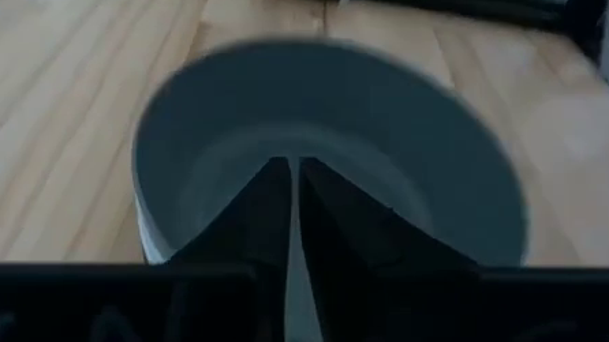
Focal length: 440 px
With respect to the gripper tips, the lateral displacement of the grey top bowl at x=369, y=130 is 50 mm to the right.
